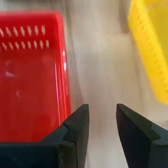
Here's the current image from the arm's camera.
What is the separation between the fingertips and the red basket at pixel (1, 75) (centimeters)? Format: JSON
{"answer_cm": 15.3}

